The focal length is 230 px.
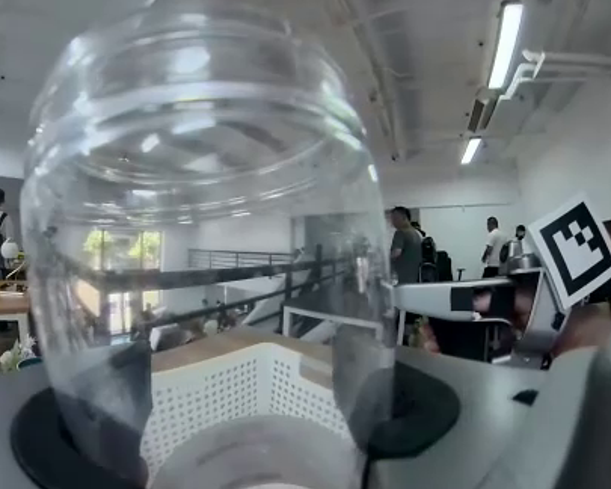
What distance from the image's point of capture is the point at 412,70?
255.2 centimetres

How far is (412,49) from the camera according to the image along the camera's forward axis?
2.192 metres

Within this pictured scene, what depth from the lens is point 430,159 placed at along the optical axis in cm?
522.9

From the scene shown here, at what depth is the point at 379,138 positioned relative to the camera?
182.87 inches

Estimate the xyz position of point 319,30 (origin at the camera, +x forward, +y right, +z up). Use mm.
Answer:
(1963, 290, 2305)

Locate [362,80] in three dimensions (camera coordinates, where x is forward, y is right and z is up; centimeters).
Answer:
(278.3, 89.6, 221.4)

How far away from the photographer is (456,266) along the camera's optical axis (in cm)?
507.1

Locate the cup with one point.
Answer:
(204, 257)

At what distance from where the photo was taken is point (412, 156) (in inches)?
212.32

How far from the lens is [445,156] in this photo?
5.092m

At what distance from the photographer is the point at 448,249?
514.6cm
